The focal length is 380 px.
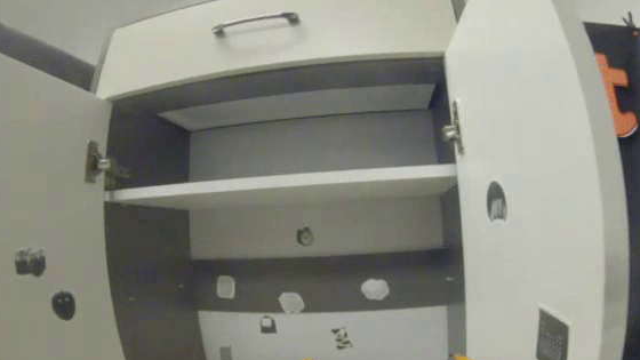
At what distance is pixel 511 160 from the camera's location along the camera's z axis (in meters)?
0.227

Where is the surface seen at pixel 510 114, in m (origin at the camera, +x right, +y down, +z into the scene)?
(0.128, -0.054, 0.223)

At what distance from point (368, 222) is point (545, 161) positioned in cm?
51.1

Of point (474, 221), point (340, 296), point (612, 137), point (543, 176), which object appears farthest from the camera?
point (340, 296)

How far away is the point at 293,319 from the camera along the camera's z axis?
662 mm

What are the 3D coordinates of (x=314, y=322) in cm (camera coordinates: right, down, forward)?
(-1.7, 30.9, 65.4)

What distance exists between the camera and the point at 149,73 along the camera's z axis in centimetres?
46.1

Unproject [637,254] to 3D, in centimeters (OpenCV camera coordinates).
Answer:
(71.8, 18.0, 58.8)

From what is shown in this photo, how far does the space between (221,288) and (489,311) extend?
1.828ft

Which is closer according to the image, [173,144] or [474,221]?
[474,221]

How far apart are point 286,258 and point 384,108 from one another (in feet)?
1.222

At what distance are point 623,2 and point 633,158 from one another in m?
0.889

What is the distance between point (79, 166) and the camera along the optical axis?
411 mm

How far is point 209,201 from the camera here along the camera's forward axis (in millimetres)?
574

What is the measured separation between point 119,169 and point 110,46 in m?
0.229

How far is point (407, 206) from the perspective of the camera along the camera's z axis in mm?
666

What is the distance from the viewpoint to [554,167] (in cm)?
16.4

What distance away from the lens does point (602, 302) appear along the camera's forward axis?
0.372 ft

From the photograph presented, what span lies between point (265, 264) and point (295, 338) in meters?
0.176

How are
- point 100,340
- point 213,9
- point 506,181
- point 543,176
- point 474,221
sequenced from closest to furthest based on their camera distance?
point 543,176 < point 506,181 < point 474,221 < point 100,340 < point 213,9

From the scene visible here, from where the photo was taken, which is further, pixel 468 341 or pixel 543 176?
pixel 468 341

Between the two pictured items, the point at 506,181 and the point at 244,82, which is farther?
the point at 244,82

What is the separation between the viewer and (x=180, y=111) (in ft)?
1.995
